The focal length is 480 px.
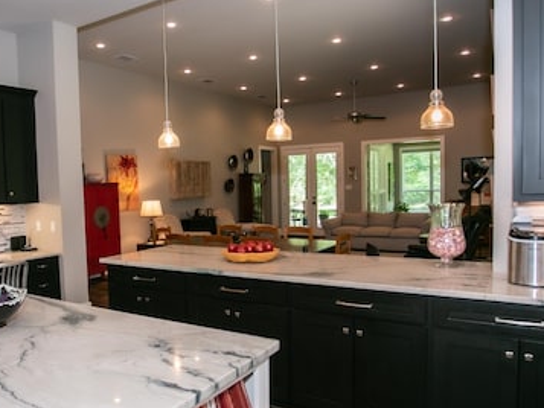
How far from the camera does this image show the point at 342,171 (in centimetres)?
1167

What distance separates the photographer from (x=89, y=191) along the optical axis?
6558 mm

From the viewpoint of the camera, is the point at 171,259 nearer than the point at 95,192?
Yes

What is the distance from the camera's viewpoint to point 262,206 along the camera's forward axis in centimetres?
1179

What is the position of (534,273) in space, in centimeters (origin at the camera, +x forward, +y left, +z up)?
(266, -129, -36)

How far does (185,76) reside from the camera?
833 centimetres

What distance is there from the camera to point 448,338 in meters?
2.63

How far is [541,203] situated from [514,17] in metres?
1.01

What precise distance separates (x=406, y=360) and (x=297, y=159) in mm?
9692

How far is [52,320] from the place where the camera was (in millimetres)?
1975

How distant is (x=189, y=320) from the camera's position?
3338mm

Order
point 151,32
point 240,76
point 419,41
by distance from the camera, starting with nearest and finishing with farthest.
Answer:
1. point 151,32
2. point 419,41
3. point 240,76

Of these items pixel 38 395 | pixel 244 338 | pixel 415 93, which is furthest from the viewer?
pixel 415 93

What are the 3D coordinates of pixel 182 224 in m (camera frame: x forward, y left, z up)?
(8.75, 1.68, -0.38)

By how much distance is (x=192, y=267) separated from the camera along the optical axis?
3.28 metres

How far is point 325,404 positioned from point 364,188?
884 cm

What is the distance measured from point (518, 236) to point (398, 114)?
887cm

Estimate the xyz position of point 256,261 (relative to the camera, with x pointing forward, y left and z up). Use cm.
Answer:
(340, 12, -40)

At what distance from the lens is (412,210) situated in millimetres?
11754

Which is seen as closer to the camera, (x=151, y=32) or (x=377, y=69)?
(x=151, y=32)

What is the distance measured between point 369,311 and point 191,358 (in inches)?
58.8

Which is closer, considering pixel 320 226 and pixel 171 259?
pixel 171 259

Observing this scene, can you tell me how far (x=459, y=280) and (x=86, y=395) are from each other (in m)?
2.19
